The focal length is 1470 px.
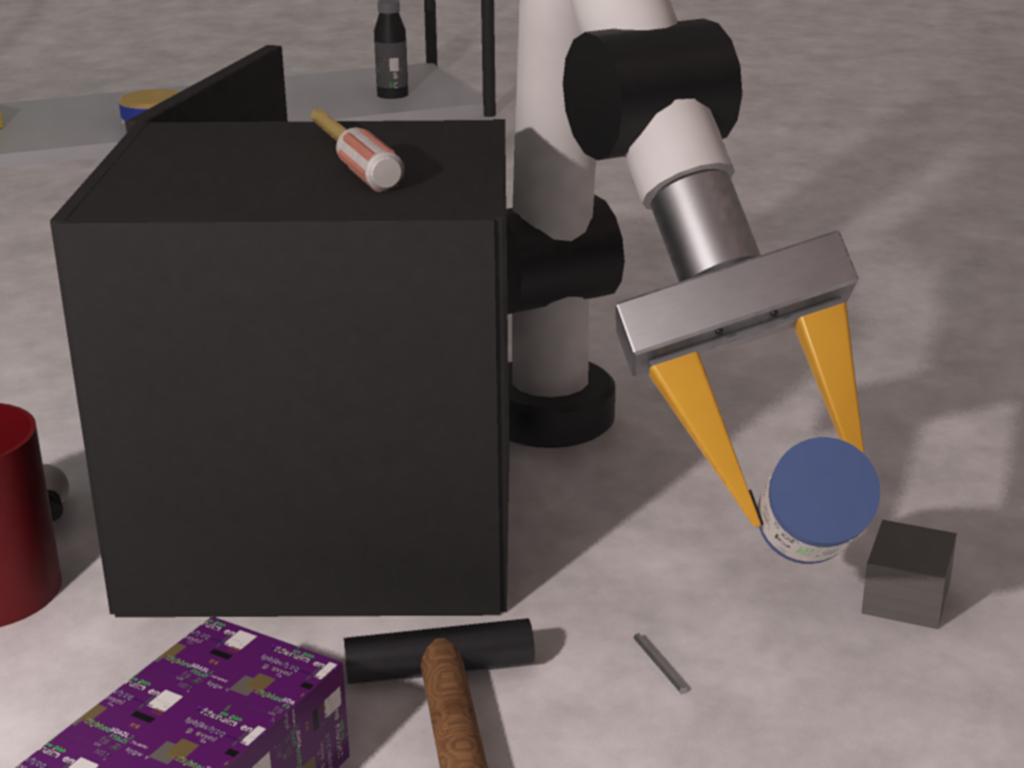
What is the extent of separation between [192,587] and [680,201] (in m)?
0.383

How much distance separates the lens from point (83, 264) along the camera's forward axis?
823mm

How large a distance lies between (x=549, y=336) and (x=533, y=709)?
0.346m

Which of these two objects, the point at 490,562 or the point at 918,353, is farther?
the point at 918,353

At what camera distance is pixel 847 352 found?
0.861 m

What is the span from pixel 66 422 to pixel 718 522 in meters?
0.525

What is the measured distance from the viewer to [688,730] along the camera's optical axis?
2.689 ft

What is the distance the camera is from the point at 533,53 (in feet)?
3.298

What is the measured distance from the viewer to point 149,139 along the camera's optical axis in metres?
0.962

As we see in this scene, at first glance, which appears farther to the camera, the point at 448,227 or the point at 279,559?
the point at 279,559

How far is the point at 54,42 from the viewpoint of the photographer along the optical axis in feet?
7.983

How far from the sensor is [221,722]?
28.71 inches

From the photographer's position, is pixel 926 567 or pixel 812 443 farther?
pixel 926 567

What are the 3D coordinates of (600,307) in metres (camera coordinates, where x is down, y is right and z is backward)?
(-0.072, 0.083, -1.377)

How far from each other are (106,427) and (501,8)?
193.0cm

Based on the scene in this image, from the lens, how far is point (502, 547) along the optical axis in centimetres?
90.5

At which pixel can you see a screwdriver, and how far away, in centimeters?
[363, 153], 85.3 centimeters

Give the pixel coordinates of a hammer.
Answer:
(444, 674)

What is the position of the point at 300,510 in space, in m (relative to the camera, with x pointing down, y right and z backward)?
(0.077, -0.128, -0.891)
